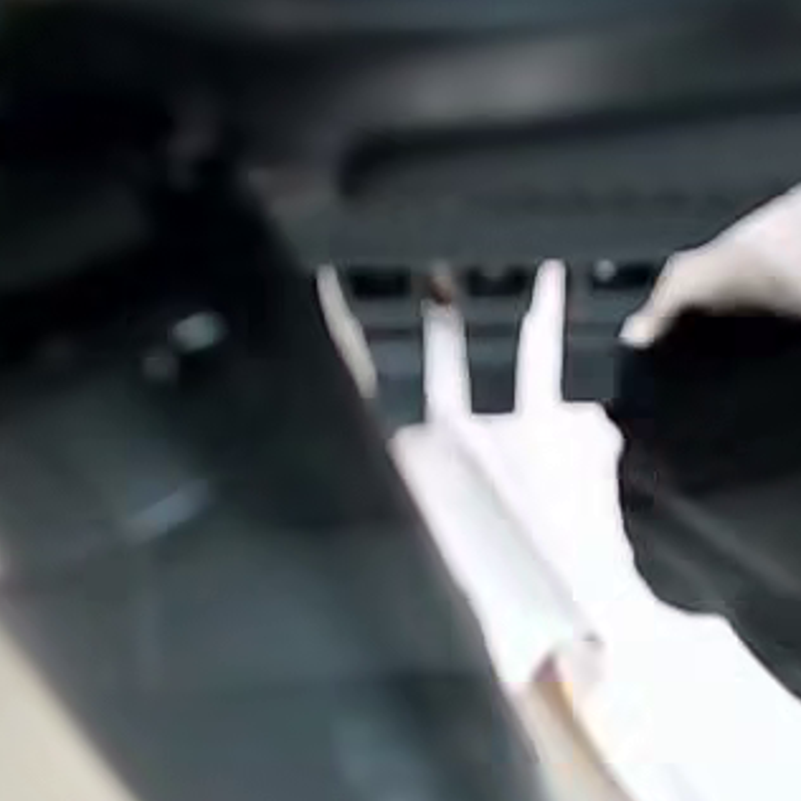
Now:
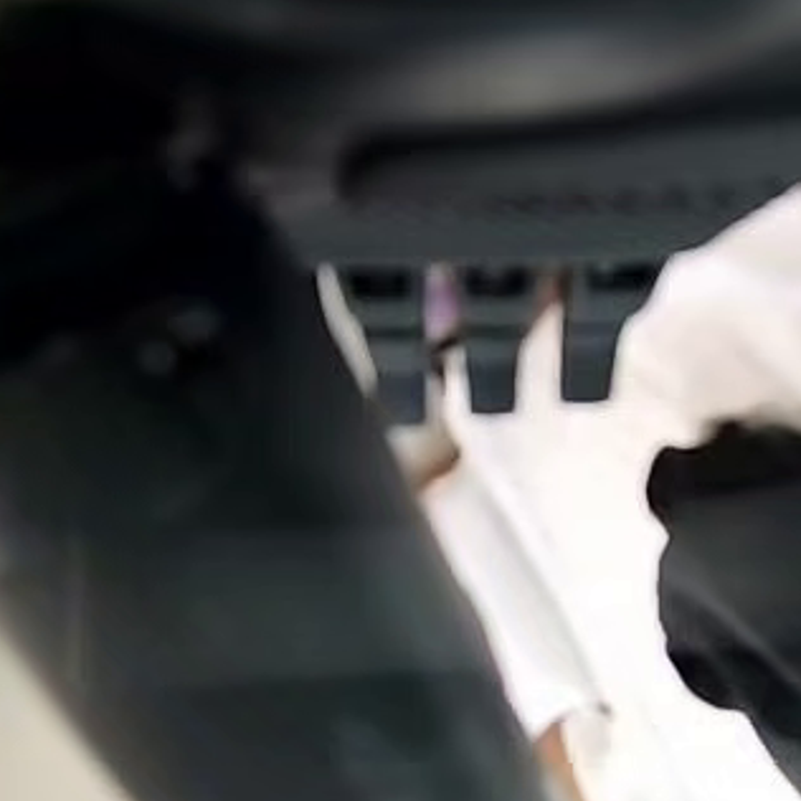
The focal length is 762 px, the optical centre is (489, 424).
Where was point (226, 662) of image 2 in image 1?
on the gripper
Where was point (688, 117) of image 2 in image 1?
on the gripper
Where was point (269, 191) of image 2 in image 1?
on the gripper
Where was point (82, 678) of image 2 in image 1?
on the gripper
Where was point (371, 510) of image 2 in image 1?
on the gripper
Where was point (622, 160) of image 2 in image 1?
on the gripper
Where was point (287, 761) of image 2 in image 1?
on the gripper
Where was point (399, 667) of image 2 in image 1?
on the gripper
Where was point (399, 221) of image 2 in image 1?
on the gripper
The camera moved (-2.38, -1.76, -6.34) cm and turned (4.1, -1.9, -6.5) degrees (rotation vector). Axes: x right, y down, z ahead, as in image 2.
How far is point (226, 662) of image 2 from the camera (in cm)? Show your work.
In image 1: it moves with the camera, so can't triangulate
Estimated depth ~ 6.2 cm
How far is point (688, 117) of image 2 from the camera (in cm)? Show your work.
In image 1: it moves with the camera, so can't triangulate
Estimated depth ~ 6.0 cm
